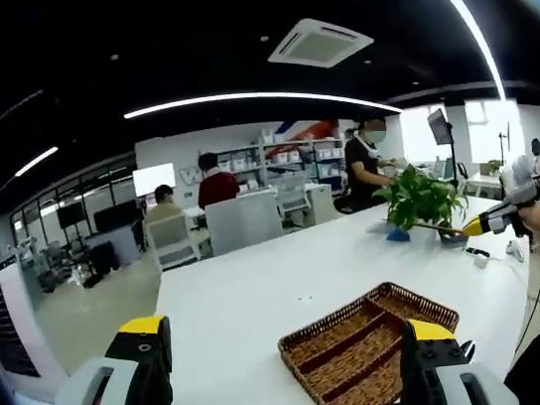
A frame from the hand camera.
Tell me the distance between the camera and the point at (352,226). Answer in metres. A rough figure will do.
Answer: 1.1
Pick the nearer of the point at (336,201) and the point at (229,316).
Answer: point at (229,316)
Any idea how far the point at (460,144) is from the point at (336,201) (metres)? A rough figure will do.
Answer: 4.5
Identify whichever of the point at (225,203) and the point at (415,354) lies farther from the camera.
Answer: point at (225,203)
How far from the camera would you say the point at (460,144) is (metres)? A rough figure will do.
Answer: 3.4
From this vantage point, how far off is the point at (131,267) (metres)? A rough figure will do.
Answer: 3.2
